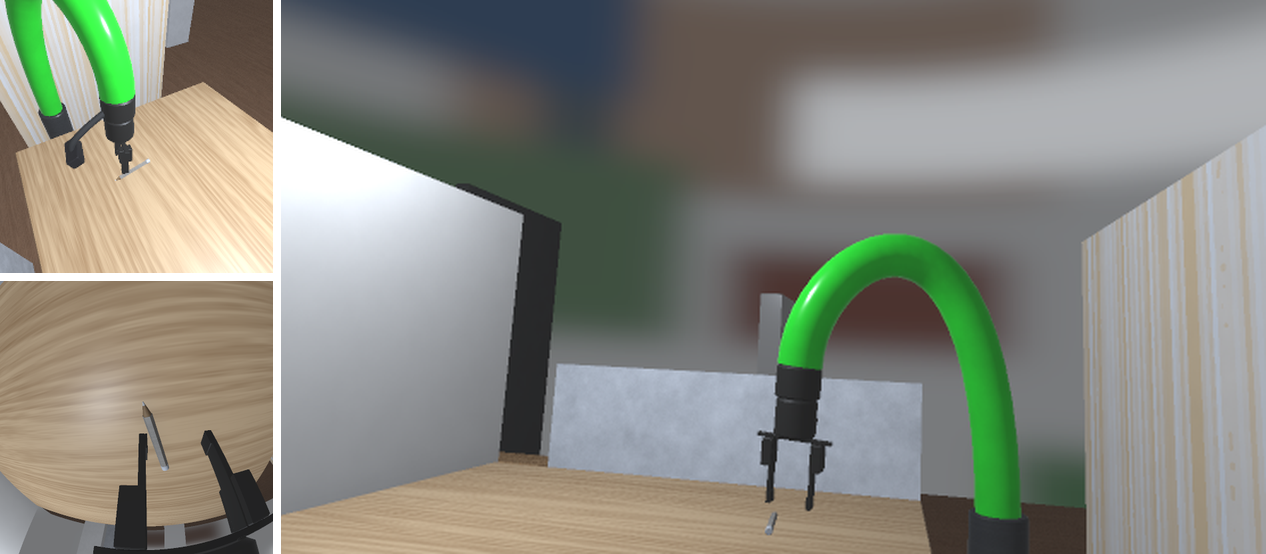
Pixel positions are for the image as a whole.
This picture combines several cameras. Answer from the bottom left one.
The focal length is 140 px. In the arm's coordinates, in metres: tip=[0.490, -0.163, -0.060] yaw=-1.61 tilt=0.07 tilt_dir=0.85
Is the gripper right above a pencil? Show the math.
Pencil: at (154, 437)
Spot straight below the gripper: (172, 423)
Gap right in the image ≈ -0.021 m
Gap up in the image ≈ -0.012 m
Image right, in the arm's axes = (cos(yaw), sin(yaw)) = (cos(-1.61), sin(-1.61)) = (-0.039, -0.999)
Image up, in the arm's axes = (-sin(yaw), cos(yaw)) = (0.999, -0.039)
Move = gap right × image right + gap up × image up = -0.021 × (-0.039, -0.999) + (-0.012) × (0.999, -0.039) = (-0.011, 0.021) m
Target = tip + move = (0.490, -0.163) + (-0.011, 0.021) = (0.479, -0.142) m
Distance to move = √((-0.011)² + 0.021²) = 0.024 m
Lined up (within 0.02 m)? 0.024 ≥ 0.02, so no
